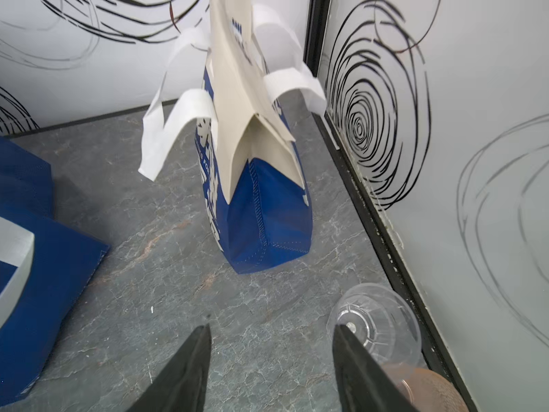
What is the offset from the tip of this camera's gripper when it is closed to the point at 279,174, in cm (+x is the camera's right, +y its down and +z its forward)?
(0.4, -7.5, 10.3)

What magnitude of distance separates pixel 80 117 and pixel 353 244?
62.5 centimetres

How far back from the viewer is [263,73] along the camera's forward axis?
0.617 feet

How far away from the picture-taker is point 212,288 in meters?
0.335

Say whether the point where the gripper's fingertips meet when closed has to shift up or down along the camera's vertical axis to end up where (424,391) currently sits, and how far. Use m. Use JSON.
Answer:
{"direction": "down", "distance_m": 0.114}

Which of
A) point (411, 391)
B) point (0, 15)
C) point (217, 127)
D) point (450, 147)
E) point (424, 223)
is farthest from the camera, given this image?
point (0, 15)

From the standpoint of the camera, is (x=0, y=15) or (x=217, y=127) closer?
(x=217, y=127)

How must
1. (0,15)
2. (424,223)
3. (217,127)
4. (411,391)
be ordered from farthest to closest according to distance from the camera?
(0,15) → (424,223) → (411,391) → (217,127)

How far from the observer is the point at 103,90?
47.8 cm

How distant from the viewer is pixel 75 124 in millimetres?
483

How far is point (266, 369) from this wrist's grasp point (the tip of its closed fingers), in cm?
24.5

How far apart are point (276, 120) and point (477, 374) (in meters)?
0.395

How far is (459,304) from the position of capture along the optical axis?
11.92 inches

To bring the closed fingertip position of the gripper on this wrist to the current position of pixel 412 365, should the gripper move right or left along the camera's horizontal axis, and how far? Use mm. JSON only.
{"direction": "right", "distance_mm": 135}

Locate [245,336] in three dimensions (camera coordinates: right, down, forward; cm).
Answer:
(-3.9, 16.3, 31.0)

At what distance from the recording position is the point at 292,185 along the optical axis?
195mm

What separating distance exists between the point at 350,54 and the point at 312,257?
34.0cm

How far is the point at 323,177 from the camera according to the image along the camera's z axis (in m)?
0.413

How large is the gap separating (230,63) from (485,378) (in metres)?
0.429

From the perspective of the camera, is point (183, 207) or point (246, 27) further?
point (183, 207)

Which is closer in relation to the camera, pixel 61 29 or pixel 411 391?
pixel 411 391

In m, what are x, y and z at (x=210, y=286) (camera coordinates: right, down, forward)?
(-0.095, 0.110, 0.336)

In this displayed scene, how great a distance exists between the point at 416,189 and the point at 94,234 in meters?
0.503

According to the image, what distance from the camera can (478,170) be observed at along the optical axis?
24.1cm

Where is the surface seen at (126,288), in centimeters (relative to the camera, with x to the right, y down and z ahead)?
(-21.8, 11.3, 33.6)

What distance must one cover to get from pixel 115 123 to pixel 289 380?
0.539m

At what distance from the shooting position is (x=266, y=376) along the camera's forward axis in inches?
11.45
